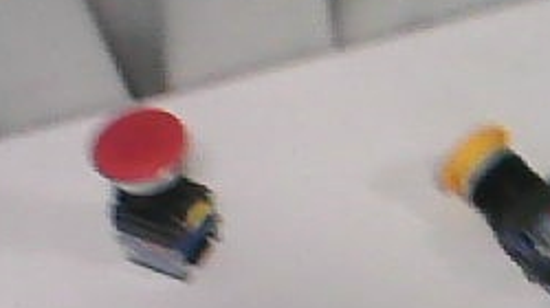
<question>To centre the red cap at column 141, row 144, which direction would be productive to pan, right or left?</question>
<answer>Left</answer>
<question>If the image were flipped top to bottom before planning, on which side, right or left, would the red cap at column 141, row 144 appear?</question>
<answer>Left</answer>
